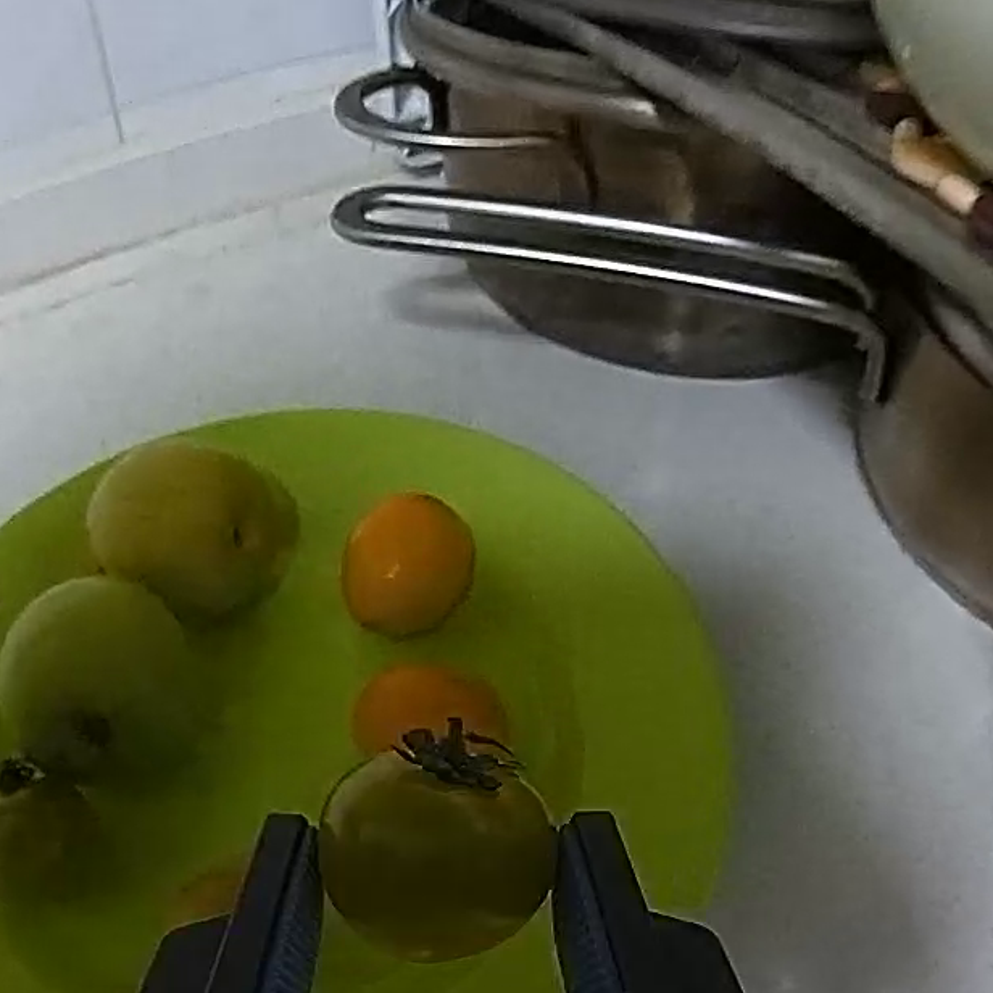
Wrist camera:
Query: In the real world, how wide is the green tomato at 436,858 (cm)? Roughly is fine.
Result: 3 centimeters
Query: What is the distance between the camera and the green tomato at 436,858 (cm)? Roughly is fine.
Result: 11 centimeters
